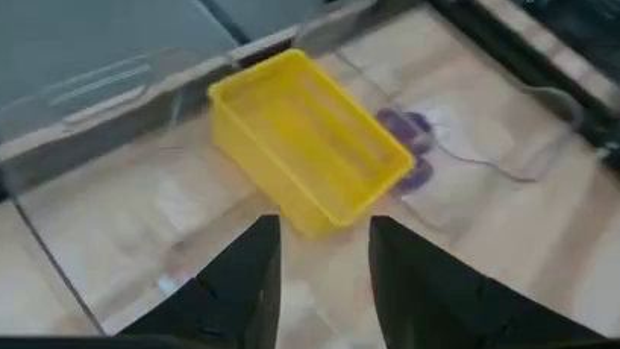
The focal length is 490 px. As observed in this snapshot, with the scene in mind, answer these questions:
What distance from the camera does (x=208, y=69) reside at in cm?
45.3

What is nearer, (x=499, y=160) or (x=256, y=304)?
(x=256, y=304)

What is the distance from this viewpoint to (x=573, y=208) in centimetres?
56.8

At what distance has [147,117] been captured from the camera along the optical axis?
15.91 inches

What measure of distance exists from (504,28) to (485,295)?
0.746 meters

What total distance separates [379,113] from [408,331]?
1.491 feet

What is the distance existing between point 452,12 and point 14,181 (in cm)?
59.8

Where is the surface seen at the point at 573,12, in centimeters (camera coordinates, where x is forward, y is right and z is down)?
(250.0, 132.7, -81.5)

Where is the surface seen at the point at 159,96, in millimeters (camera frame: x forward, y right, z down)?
(408, -128, -66)

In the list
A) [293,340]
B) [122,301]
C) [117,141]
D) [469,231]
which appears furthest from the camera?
[469,231]

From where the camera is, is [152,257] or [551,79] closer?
[152,257]

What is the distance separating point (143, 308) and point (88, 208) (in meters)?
0.085

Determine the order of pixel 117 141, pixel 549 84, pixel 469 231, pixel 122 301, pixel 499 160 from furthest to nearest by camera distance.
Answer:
pixel 549 84
pixel 499 160
pixel 469 231
pixel 117 141
pixel 122 301

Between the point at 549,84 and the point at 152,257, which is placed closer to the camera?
the point at 152,257

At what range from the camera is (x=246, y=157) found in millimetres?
408

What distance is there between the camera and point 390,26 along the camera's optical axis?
25.24 inches

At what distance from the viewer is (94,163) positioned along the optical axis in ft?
1.229

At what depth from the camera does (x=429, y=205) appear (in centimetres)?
48.6

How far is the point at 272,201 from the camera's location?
0.417 meters

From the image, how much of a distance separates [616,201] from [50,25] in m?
1.604

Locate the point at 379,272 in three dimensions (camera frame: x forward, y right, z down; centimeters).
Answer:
(9.9, 1.4, 1.9)

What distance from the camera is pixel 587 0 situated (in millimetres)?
2633

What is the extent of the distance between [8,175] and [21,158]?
15mm
